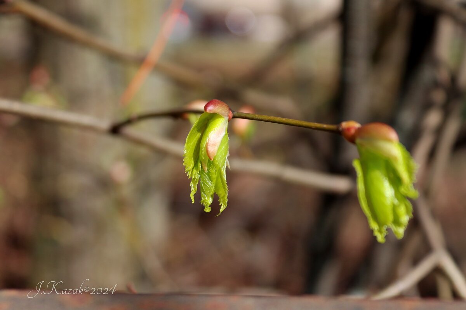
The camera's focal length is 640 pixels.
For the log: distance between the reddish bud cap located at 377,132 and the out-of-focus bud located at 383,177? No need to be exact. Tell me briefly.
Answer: Around 10 mm.
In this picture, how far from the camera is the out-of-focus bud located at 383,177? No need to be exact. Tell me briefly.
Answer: Maybe 126 mm.
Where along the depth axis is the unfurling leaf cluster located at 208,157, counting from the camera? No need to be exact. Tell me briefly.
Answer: Around 118 mm.
